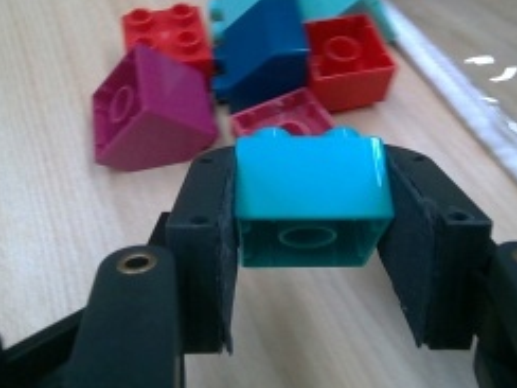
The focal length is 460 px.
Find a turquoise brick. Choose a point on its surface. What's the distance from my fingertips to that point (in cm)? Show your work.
Where the fingertips would meet: at (306, 177), depth ≈ 11.2 cm
Turquoise brick: at (310, 200), depth ≈ 9.4 cm
Forward = object depth − fingertip depth = 9.4 − 11.2 = -1.8 cm
Right of the fingertips ≈ -0.1 cm
Down from the fingertips ≈ 0.4 cm
Total distance = √(forward² + right² + down²) = √((-1.8)² + (-0.1)² + 0.4²) = 1.8 cm
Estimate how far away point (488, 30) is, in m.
0.217
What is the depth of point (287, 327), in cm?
13.6
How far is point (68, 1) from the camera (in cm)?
21.6
